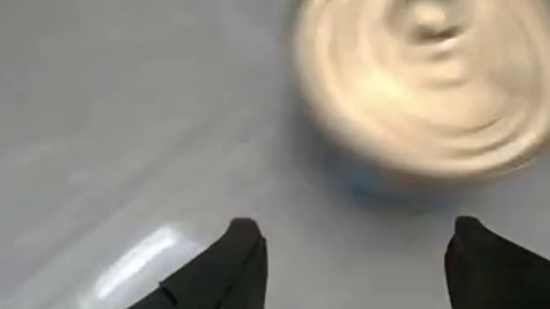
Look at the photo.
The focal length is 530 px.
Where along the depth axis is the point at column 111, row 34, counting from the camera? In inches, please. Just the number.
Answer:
8.1
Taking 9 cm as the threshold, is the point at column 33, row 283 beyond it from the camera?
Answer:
yes
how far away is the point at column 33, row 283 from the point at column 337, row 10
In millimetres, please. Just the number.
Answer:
125
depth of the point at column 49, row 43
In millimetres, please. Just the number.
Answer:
202
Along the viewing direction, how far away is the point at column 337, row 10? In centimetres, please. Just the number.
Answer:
15.3
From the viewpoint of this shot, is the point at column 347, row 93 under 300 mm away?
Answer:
yes
